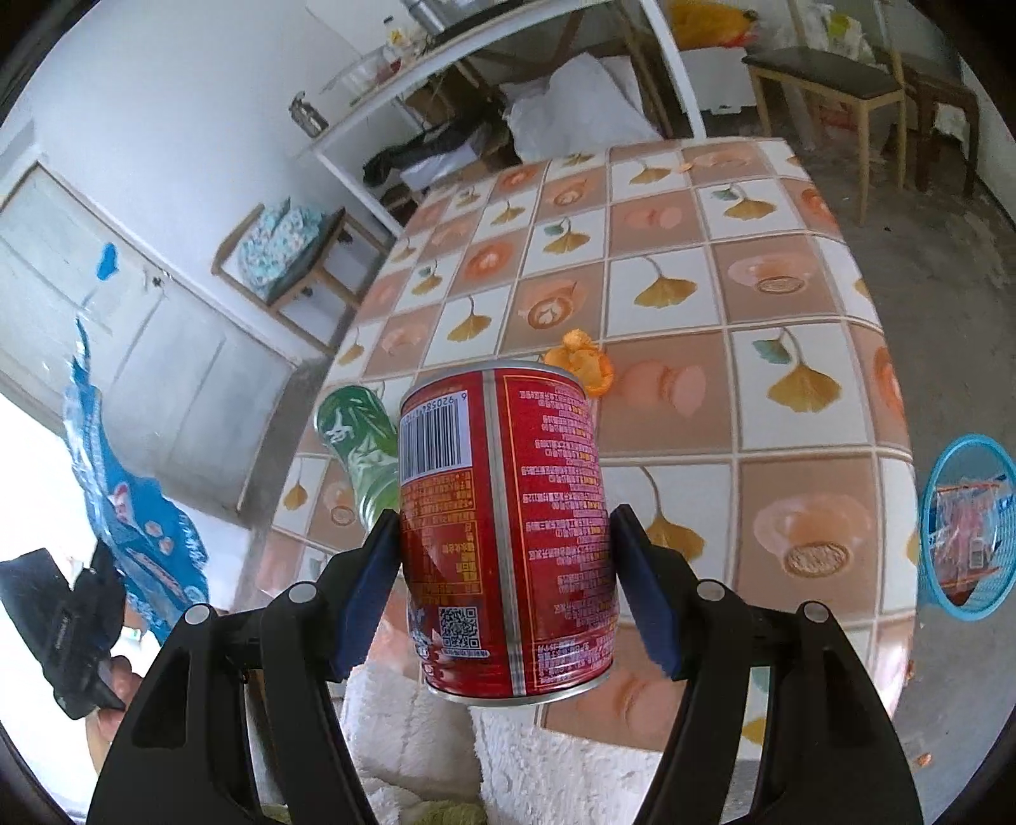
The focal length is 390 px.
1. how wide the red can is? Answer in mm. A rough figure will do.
56
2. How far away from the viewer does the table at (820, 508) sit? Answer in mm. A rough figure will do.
160
